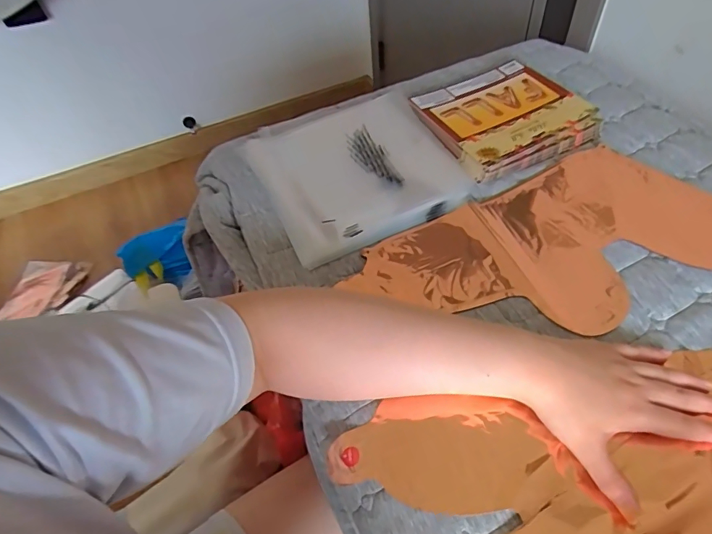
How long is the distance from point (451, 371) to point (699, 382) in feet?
0.733

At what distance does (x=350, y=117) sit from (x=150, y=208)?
1124 millimetres

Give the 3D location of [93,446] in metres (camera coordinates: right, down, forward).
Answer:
(-0.141, 0.098, 0.266)

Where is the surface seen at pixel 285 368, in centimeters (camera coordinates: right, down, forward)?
(-5.4, 8.2, 37.7)

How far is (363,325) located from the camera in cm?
37.6

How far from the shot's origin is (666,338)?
40.2 cm

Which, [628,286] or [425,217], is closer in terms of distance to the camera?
[628,286]

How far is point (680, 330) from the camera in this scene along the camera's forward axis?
0.402 meters

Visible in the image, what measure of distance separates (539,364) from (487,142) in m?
0.319

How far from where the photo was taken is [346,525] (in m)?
0.452

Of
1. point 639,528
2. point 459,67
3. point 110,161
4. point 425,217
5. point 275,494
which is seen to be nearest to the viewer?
point 639,528

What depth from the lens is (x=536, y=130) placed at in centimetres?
57.1

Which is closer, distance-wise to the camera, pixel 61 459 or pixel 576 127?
pixel 61 459

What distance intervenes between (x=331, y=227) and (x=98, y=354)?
0.263 meters

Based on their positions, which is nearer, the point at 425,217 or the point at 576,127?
the point at 425,217

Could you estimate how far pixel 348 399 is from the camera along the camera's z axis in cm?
38.4

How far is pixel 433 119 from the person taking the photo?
59.7 cm

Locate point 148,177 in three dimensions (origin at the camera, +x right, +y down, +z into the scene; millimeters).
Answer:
(-661, -288, 1568)

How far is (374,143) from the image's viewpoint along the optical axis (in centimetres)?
58.3

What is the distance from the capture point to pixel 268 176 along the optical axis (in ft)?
1.854

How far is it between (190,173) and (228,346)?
1.369m

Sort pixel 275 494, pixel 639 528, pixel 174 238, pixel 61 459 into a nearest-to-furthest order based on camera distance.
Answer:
pixel 61 459 < pixel 639 528 < pixel 275 494 < pixel 174 238

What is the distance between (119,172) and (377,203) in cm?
130.6
